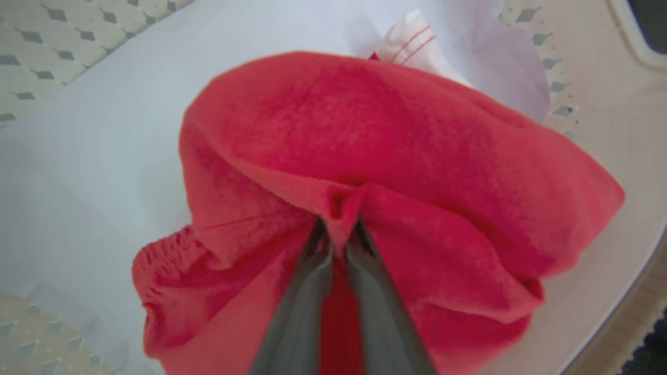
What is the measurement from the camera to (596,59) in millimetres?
221

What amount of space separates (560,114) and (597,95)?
0.149 ft

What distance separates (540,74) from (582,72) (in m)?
0.039

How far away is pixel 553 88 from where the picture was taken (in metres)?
0.233

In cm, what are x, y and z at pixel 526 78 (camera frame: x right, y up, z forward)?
(18.2, 11.4, 23.4)

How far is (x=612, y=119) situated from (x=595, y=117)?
24 mm

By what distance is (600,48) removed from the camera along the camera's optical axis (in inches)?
8.85

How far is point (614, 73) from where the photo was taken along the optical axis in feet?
0.756

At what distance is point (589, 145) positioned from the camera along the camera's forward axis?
9.68 inches

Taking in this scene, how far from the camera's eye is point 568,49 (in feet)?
0.676

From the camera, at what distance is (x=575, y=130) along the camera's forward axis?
0.241 meters

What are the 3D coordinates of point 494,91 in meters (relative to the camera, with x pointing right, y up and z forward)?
(0.152, 0.102, 0.238)

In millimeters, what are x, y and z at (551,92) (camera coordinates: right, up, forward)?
(206, 101, 234)

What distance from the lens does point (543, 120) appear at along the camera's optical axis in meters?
0.239

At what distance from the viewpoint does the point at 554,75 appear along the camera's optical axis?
229mm
